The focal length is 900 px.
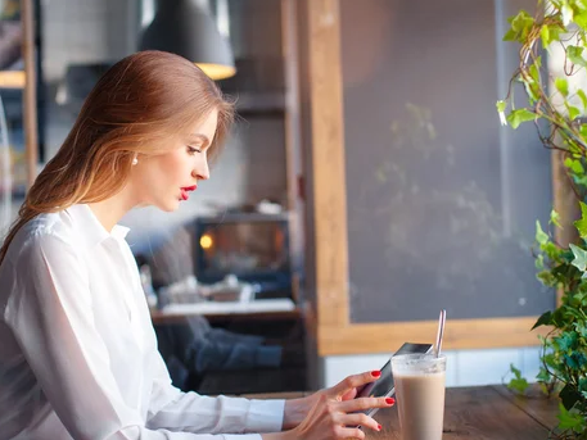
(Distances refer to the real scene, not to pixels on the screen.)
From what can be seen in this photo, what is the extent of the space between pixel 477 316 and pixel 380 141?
0.71 metres

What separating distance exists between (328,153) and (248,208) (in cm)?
257

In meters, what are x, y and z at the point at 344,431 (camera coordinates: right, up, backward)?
(0.08, -0.34, -1.45)

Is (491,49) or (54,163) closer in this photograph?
(54,163)

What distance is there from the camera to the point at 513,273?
321 centimetres

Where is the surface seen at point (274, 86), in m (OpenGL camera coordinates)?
(-0.12, 0.81, -5.41)

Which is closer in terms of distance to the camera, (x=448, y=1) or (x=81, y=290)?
(x=81, y=290)

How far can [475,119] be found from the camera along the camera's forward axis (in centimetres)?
320

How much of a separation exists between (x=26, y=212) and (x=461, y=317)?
1.89 metres

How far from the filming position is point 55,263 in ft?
4.93

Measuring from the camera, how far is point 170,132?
1.74 metres

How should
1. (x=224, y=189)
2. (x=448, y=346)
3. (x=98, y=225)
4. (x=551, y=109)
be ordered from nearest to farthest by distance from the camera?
(x=551, y=109), (x=98, y=225), (x=448, y=346), (x=224, y=189)

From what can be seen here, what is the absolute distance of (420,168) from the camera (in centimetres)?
322

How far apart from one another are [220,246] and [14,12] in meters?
2.17

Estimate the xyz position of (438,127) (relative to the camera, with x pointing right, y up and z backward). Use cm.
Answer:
(52, 33, -321)

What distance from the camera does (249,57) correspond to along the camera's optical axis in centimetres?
490

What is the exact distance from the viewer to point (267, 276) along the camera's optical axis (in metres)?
5.49

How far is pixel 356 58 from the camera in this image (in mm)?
3205

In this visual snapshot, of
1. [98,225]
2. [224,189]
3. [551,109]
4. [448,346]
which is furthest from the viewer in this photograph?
[224,189]

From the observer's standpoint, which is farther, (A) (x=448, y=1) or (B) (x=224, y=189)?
(B) (x=224, y=189)

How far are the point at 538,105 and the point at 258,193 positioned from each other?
4.63 metres

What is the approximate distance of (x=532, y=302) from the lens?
322 cm

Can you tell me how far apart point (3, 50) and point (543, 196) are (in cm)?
236
